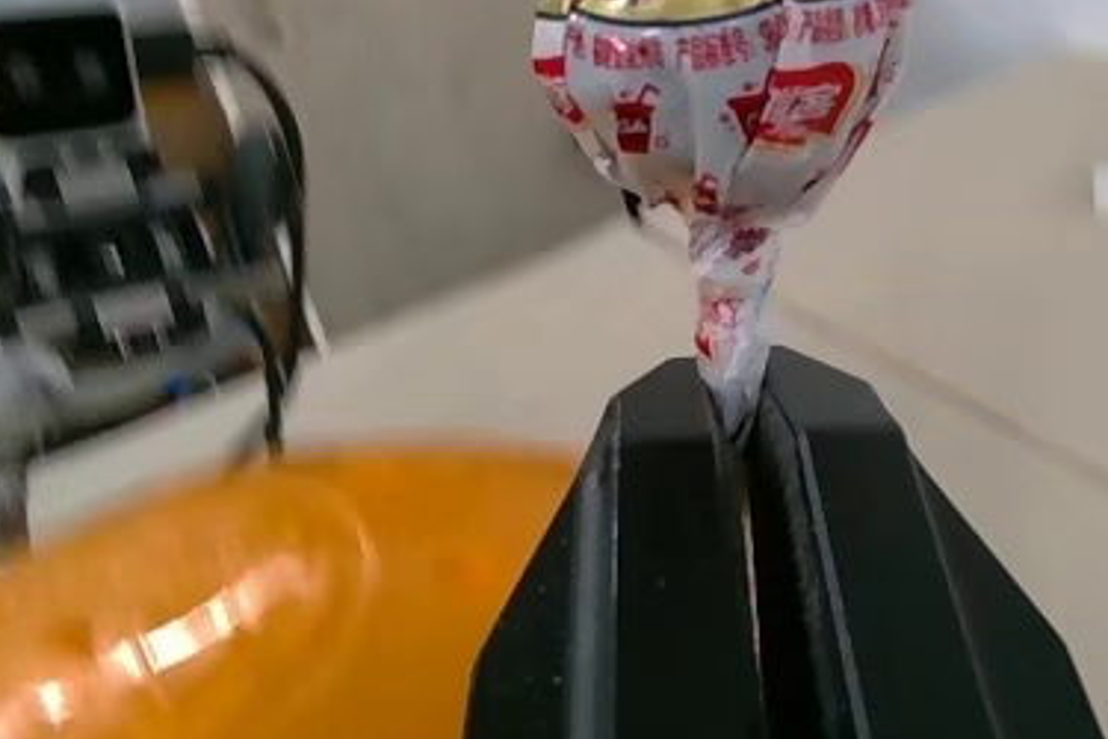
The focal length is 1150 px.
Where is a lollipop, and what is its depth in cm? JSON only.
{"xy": [719, 33], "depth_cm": 8.7}
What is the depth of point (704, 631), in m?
0.062
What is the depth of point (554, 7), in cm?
9.5
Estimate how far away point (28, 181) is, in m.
0.294
